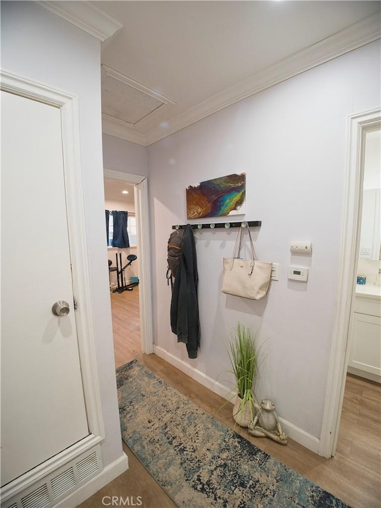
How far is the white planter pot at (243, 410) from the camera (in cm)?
157.4
